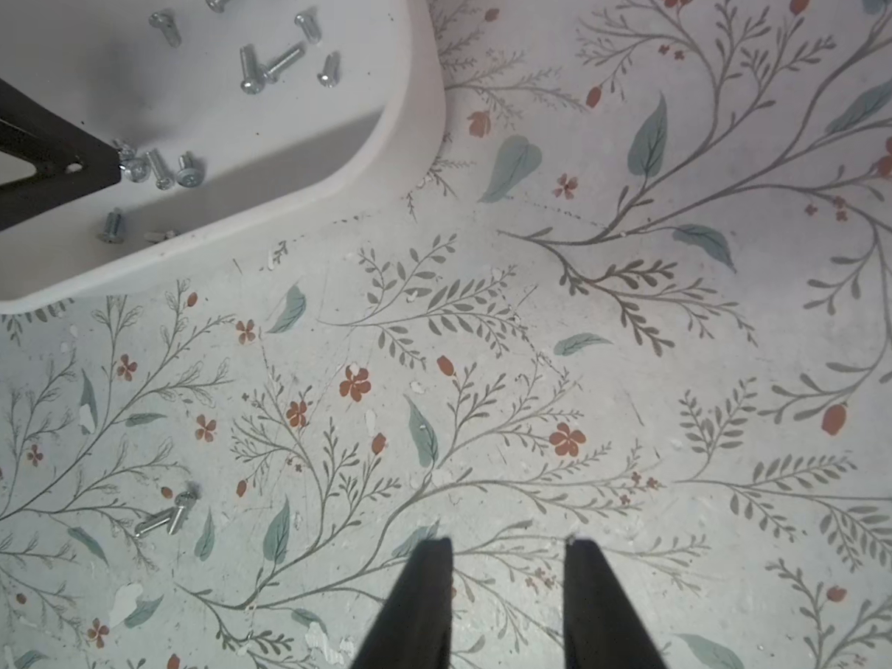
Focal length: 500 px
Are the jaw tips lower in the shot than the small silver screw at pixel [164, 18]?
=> Yes.
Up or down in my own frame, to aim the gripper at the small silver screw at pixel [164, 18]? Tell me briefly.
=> Shift up.
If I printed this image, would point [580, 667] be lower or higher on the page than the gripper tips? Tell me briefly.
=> In the image, point [580, 667] appears lower than the gripper tips.
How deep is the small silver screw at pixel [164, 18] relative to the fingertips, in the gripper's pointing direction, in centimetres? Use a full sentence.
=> The small silver screw at pixel [164, 18] lies ahead of the gripper tips, along the gripper axis, by 23.8 cm.
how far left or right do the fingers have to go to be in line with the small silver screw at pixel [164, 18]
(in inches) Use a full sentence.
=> Laterally, the small silver screw at pixel [164, 18] lies away from the gripper tips by 7.4 in left.
